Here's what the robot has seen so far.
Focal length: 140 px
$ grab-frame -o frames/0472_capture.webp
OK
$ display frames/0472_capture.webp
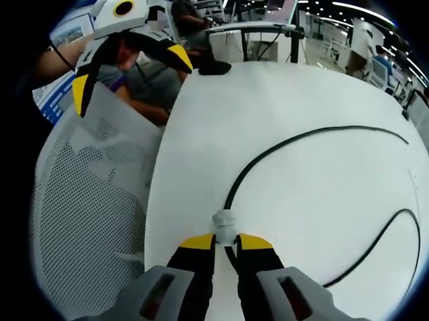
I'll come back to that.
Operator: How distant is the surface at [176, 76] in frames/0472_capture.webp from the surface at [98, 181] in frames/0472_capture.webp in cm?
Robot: 61.8
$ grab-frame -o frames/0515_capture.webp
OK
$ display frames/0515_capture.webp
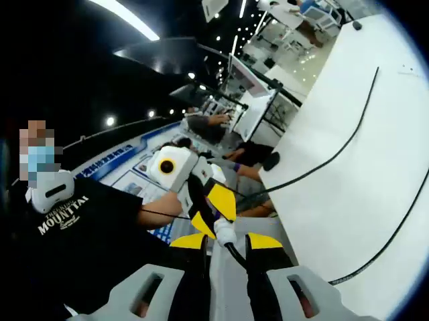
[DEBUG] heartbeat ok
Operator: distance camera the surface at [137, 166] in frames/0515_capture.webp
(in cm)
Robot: 181.6
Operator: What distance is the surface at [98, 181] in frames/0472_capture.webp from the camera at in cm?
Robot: 14.9
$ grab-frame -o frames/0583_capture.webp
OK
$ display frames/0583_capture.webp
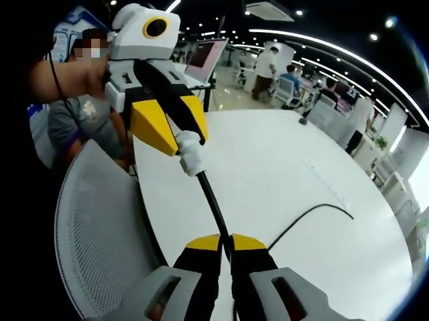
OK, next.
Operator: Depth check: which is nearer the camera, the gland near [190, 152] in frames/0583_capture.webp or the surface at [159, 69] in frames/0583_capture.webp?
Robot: gland near [190, 152] in frames/0583_capture.webp
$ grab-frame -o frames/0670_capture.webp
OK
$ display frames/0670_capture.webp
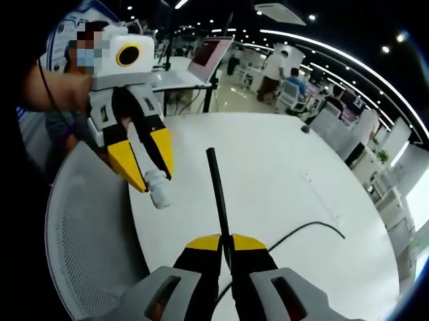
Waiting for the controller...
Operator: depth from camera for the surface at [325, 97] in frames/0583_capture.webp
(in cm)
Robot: 168.6
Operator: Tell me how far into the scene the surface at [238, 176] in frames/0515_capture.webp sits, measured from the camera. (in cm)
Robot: 87.4
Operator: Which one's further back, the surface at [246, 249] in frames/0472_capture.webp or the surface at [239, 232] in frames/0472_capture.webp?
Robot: surface at [239, 232] in frames/0472_capture.webp
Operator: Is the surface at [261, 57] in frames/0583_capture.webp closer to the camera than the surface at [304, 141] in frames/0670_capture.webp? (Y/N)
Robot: N
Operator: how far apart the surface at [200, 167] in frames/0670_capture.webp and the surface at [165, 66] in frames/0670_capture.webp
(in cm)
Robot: 135.3
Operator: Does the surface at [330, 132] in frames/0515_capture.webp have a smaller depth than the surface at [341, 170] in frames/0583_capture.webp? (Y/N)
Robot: Y
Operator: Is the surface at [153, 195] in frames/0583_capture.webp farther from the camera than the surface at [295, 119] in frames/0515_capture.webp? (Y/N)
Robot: N
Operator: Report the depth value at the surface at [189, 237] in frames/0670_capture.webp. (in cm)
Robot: 27.0
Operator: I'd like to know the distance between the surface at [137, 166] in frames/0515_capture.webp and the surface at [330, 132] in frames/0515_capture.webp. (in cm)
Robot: 214.4
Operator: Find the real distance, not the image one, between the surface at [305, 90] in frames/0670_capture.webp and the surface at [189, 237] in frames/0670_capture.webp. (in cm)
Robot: 321.1
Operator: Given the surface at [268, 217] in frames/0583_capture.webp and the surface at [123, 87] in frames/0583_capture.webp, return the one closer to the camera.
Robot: surface at [123, 87] in frames/0583_capture.webp
